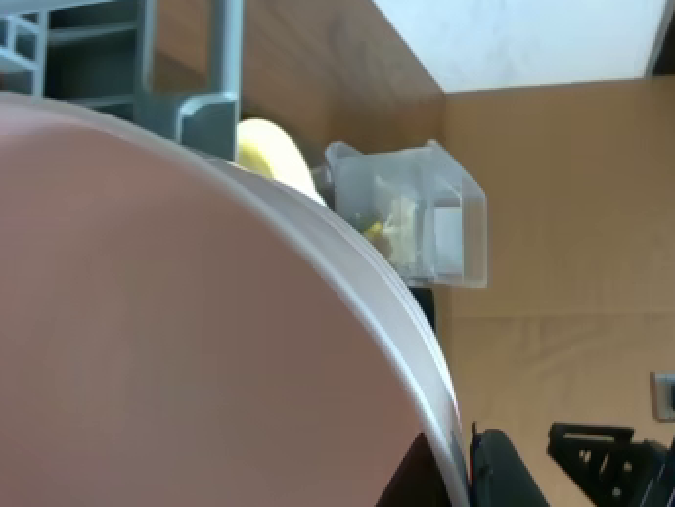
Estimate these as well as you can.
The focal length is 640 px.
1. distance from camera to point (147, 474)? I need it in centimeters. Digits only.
14.8
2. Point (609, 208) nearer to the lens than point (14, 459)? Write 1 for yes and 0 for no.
0
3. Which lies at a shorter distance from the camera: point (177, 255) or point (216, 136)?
point (177, 255)
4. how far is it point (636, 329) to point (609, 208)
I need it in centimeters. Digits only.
20.7
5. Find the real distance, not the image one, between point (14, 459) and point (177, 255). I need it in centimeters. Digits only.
6.0
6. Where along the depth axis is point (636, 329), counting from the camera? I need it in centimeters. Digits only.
98.3
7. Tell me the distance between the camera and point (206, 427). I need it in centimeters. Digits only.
14.2
